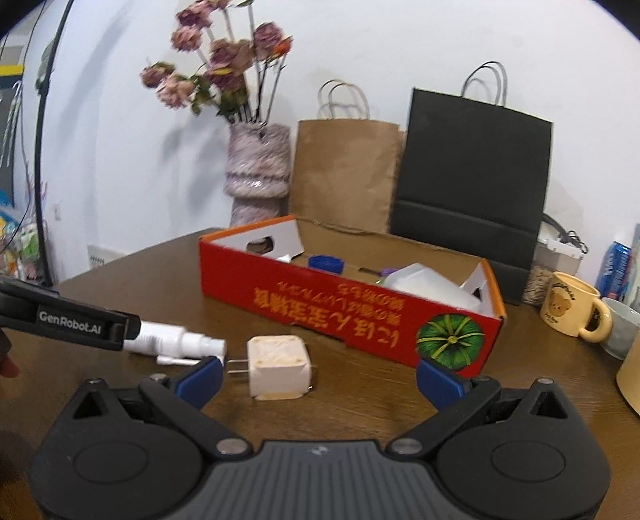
Operator: Slicing the image top to bottom at a point between the yellow mug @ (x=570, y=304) and the white block @ (x=279, y=360), would the white block @ (x=279, y=360) be in the right or left half?
[a] right
[b] left
Robot: [b]
Operator: Lowering the maximum range of a depth filter until one of the yellow mug or the white block @ (x=279, y=360) is dropped, which goes first?
[a] the white block
[b] the yellow mug
Robot: [b]
Operator: Sweeping across the picture rightward, which of the white block @ (x=279, y=360) or the yellow mug gets touched first?
[a] the yellow mug
[b] the white block
Robot: [b]
Operator: Relative to the white block @ (x=279, y=360), does the yellow mug belong to the foreground or the background of the shot?
[a] the background
[b] the foreground
Robot: [a]
